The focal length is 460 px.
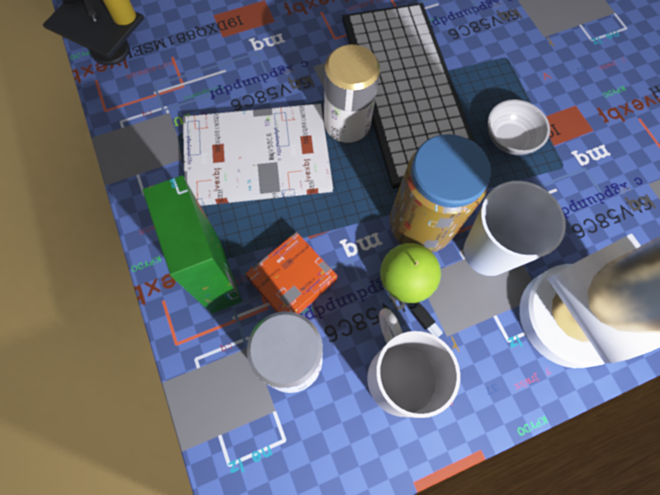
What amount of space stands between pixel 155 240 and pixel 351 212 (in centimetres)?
25.9

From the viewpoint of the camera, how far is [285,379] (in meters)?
0.441

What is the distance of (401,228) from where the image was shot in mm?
567

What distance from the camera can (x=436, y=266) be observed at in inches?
21.16

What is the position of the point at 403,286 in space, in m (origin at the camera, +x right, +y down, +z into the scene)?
(0.083, 0.045, 0.530)

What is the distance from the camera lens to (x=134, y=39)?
0.710 meters

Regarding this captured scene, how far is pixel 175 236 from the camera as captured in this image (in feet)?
1.382

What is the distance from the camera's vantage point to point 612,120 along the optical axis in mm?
679

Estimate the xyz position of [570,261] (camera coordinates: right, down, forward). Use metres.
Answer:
(0.313, 0.018, 0.604)

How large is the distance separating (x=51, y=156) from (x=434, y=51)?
4.559 ft

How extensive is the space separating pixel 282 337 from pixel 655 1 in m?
0.818

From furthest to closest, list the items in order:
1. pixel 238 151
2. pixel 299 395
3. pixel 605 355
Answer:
pixel 238 151
pixel 299 395
pixel 605 355

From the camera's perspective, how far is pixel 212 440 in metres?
0.523

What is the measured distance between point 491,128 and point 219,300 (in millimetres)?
425

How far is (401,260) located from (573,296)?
0.592 feet

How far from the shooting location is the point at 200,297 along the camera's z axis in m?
0.497

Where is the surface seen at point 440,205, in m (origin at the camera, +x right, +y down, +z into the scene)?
(0.113, -0.042, 0.473)

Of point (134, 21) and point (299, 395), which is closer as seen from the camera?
point (299, 395)

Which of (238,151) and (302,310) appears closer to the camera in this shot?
(302,310)

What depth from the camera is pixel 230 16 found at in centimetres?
72.9

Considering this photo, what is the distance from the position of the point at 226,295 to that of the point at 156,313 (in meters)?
0.108

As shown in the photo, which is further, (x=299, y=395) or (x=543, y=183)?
(x=543, y=183)

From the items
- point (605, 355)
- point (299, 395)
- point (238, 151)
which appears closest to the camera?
point (605, 355)
